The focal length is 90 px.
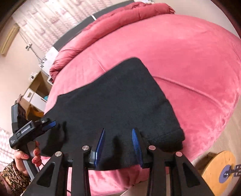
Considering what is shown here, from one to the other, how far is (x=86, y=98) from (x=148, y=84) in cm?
16.0

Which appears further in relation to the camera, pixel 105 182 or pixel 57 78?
pixel 57 78

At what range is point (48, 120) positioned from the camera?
20.7cm

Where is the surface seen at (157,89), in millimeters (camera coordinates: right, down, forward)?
(73, -30, 164)

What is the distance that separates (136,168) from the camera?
4.74 inches

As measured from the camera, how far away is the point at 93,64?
1.342 feet

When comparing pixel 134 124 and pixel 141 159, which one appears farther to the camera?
pixel 134 124

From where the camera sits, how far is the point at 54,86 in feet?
2.17

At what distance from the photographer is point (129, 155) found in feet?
0.43

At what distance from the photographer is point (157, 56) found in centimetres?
23.5

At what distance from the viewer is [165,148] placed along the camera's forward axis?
4.35 inches

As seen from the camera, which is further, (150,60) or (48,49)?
(48,49)

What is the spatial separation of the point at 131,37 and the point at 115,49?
129 mm

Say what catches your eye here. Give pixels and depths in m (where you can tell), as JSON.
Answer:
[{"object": "pink bed", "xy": [188, 60], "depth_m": 0.178}, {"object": "patterned sleeve", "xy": [12, 176]}, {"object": "rumpled pink duvet", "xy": [105, 27], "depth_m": 0.675}, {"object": "black pants", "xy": [114, 102], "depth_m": 0.188}, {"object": "round wooden stool", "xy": [216, 167]}]

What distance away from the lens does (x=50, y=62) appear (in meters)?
1.45

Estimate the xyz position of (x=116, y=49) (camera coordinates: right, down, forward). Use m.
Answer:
(-0.014, -0.275, 0.397)

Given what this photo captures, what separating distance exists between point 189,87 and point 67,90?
475 mm

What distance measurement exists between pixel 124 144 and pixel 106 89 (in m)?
0.13
